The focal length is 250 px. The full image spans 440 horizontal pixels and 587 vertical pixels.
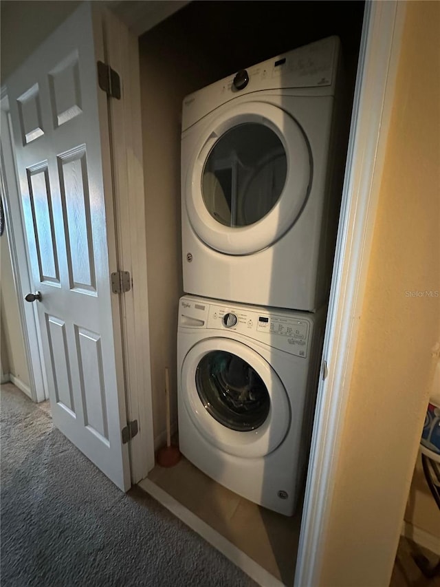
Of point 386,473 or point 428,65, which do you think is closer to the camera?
point 428,65

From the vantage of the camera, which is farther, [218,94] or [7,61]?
[7,61]

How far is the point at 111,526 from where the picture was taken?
1055 millimetres

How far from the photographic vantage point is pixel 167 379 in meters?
1.29

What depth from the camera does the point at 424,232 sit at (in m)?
0.54

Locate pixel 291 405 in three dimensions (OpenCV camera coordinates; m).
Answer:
(0.27, 0.42, 0.94)

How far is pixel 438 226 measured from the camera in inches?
20.8

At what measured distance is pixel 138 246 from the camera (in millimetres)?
1071

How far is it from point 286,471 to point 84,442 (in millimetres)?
1070

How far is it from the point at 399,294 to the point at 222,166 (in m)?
0.85

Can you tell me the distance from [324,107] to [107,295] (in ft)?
3.28

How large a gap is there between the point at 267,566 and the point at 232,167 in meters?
1.58

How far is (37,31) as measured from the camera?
109cm

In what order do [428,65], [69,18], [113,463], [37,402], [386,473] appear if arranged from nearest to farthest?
[428,65] < [386,473] < [69,18] < [113,463] < [37,402]

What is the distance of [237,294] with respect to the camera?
1.02 meters

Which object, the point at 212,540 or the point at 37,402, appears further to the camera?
the point at 37,402

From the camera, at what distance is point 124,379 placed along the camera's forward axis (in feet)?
3.67

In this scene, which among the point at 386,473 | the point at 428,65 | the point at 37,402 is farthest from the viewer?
the point at 37,402

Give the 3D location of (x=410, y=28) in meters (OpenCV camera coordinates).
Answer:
(0.37, -0.51, 0.48)

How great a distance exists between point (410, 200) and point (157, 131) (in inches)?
43.4

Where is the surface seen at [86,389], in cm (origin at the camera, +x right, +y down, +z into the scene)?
(-66, 48, 124)

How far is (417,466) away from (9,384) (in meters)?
2.71

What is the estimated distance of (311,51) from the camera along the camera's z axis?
781 mm
